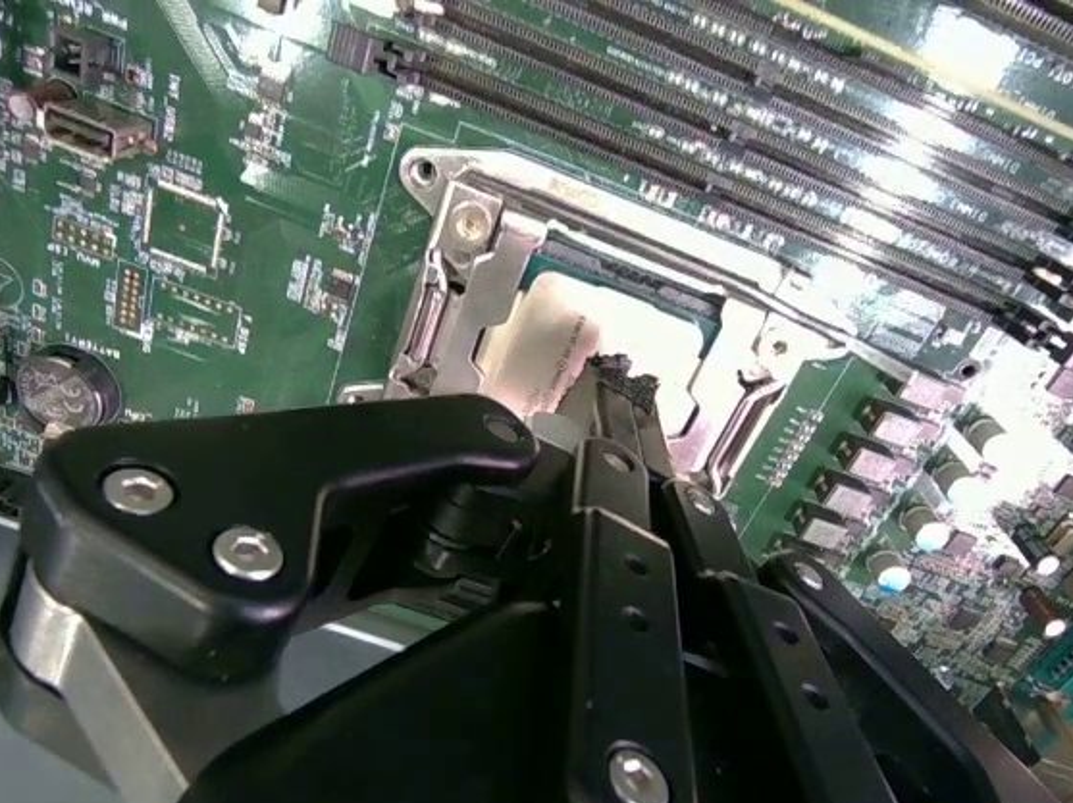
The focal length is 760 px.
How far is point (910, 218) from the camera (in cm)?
15.1
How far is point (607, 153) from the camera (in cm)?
14.8
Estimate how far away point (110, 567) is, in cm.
6.8
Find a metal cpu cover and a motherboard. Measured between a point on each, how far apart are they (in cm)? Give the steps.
Metal cpu cover: pixel (555, 270), depth ≈ 15.6 cm
Motherboard: pixel (871, 226), depth ≈ 15.2 cm
Difference across the image ≈ 6.4 cm
Depth difference = 15.6 - 15.2 = 0.4 cm
Total distance = √(difference across the image² + depth difference²) = √(6.4² + 0.4²) = 6.4 cm
